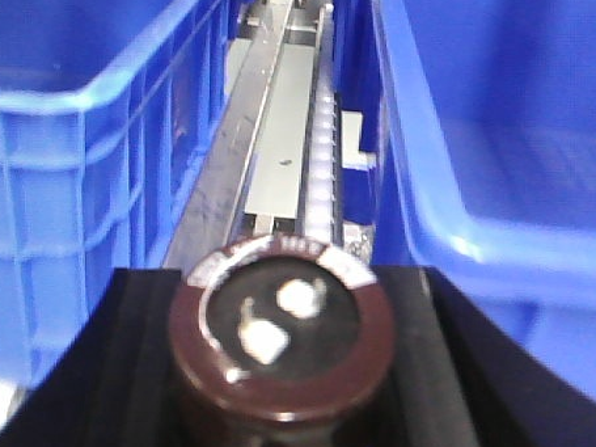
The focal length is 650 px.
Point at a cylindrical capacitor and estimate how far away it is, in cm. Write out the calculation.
Pixel: (280, 327)
Edge pixels: (173, 354), (392, 354)
Size in the image = 392 - 173 = 219 px
Real size ~ 2.7 cm
Distance = focal length * real size / size in the image = 650 * 2.7 / 219 = 8.0 cm
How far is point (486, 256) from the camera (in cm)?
20.3
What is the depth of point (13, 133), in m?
0.275
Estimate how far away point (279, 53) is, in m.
0.805
